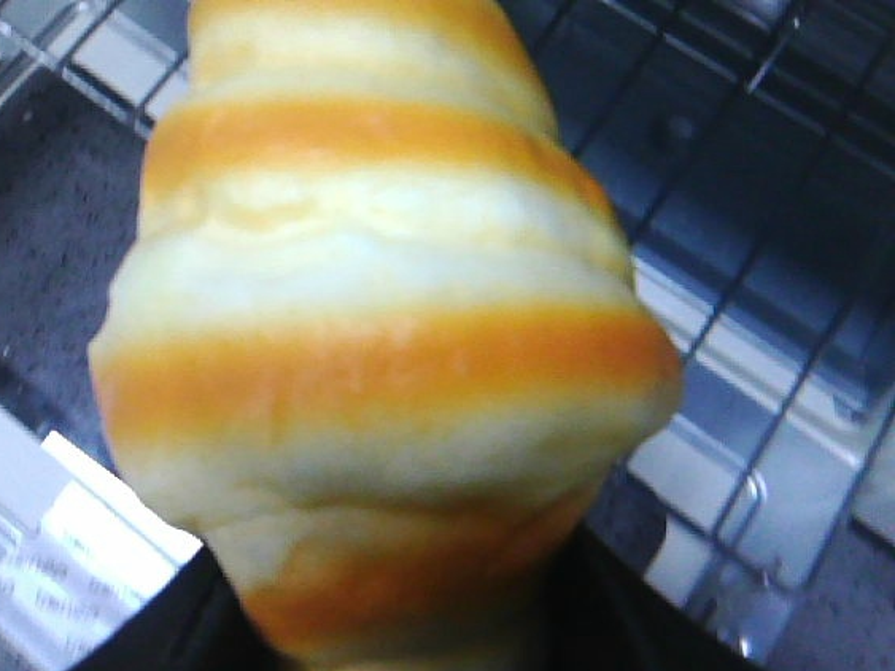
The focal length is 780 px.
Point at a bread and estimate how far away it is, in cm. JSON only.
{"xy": [380, 358], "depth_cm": 8.0}
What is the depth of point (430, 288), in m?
0.08
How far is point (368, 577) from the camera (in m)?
0.09
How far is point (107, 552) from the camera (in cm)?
19.9
